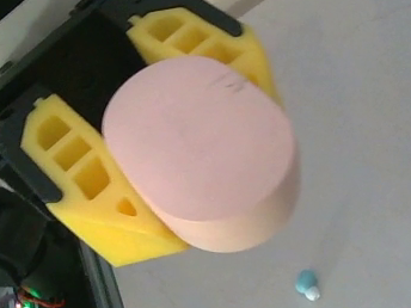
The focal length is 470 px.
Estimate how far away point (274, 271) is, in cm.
44.3
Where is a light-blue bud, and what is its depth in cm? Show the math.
Location: (308, 284)
Endpoints: (304, 270), (309, 300)
Apparent size = sqrt((309 - 304)**2 + (300 - 270)**2) = 30 px
Real size ~ 2.5 cm
Depth = focal length * real size / apparent size = 470 * 2.5 / 30 = 39.2 cm
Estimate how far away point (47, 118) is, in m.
0.146
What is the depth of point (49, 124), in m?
0.147
